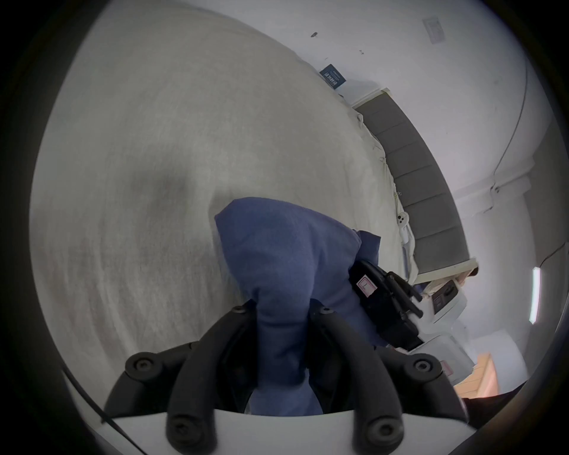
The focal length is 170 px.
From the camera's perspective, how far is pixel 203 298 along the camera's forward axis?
0.298 ft

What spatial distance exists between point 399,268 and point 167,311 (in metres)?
0.619

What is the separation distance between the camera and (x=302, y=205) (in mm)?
188

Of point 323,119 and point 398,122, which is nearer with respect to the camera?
point 323,119

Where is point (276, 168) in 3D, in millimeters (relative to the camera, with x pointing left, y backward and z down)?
(10, -172, -64)

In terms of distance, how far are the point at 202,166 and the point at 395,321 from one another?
0.229 m

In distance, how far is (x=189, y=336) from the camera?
7.6 cm

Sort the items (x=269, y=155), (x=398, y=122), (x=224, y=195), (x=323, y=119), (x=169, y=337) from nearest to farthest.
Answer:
(x=169, y=337) < (x=224, y=195) < (x=269, y=155) < (x=323, y=119) < (x=398, y=122)

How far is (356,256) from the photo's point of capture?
193 mm

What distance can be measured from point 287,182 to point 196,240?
0.380ft

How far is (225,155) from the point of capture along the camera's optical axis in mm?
130

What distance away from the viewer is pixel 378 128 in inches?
31.49

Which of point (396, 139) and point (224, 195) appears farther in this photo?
point (396, 139)

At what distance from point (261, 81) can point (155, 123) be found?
0.206 meters

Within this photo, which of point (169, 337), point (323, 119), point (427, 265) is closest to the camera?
point (169, 337)

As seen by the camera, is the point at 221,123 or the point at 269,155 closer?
the point at 221,123

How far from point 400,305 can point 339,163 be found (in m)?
0.277

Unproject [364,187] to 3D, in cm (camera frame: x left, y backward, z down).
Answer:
(-20.7, -39.5, -10.6)

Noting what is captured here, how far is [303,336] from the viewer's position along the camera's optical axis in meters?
0.086

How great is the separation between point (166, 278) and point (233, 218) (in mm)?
56

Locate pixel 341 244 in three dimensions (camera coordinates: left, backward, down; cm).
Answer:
(-5.4, -15.4, 1.5)

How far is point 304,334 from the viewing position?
0.086 m

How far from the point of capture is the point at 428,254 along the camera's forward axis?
22.55 inches
